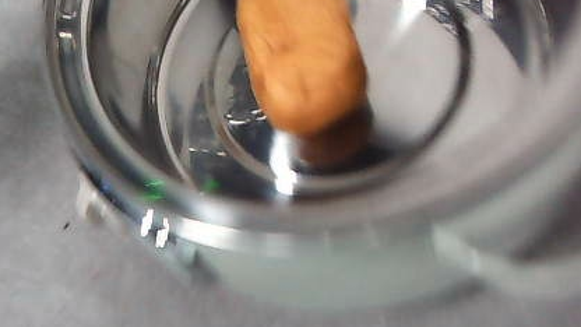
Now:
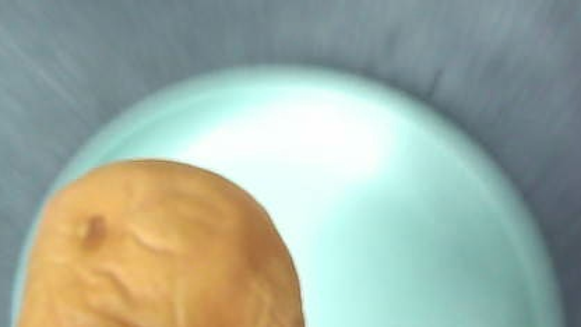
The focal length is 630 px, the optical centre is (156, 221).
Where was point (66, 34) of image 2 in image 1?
out of view
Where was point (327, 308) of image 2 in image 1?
out of view
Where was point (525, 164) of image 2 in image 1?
out of view
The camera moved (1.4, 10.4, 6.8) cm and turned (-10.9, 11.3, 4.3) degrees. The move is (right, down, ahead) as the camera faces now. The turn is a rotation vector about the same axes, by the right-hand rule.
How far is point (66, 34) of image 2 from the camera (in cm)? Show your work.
Same point in image 1: out of view, so can't triangulate
Depth by eye ≈ 29.1 cm
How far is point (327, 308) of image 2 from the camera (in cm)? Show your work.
Same point in image 1: out of view, so can't triangulate
Depth by eye ≈ 25.0 cm
